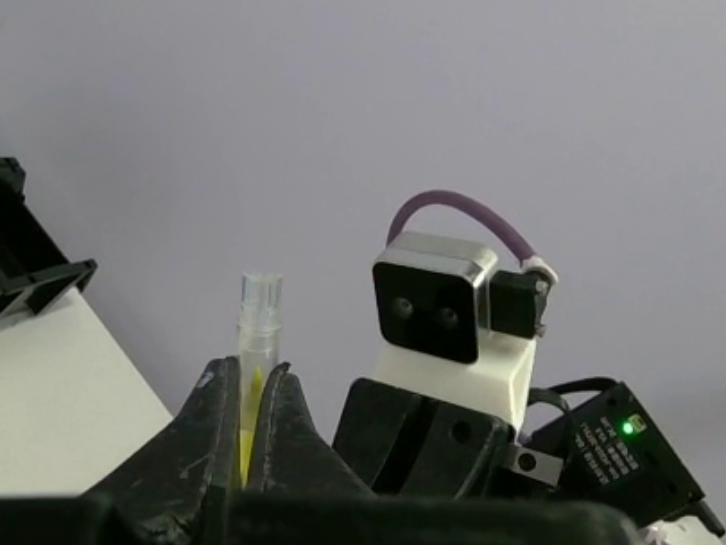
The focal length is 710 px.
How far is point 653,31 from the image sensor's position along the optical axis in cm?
66.3

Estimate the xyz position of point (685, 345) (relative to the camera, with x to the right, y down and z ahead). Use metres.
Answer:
(0.302, 0.069, 0.696)

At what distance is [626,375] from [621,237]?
0.134m

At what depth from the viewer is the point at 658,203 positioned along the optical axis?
68.2 cm

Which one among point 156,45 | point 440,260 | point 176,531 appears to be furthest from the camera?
point 156,45

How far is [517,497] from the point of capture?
0.816 feet

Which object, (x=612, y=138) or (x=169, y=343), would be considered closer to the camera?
(x=612, y=138)

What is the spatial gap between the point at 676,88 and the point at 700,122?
0.121 feet

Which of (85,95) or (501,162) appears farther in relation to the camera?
(85,95)

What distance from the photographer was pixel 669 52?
663 millimetres

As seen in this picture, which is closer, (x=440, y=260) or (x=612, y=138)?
(x=440, y=260)

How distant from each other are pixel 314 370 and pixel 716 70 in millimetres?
465

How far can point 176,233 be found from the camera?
0.752m

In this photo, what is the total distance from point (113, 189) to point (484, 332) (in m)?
0.598

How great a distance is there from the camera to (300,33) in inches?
27.84

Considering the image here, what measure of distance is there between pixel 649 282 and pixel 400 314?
1.626 ft

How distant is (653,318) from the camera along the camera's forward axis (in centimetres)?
69.7

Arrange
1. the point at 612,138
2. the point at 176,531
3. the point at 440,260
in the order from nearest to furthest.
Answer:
the point at 176,531, the point at 440,260, the point at 612,138

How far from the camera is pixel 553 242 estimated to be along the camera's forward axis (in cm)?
70.1

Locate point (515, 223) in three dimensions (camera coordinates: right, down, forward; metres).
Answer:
(0.145, -0.047, 0.704)

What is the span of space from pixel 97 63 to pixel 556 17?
18.25 inches

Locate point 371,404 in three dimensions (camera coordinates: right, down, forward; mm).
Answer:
(3, 47, 251)

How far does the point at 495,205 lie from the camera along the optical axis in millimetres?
704
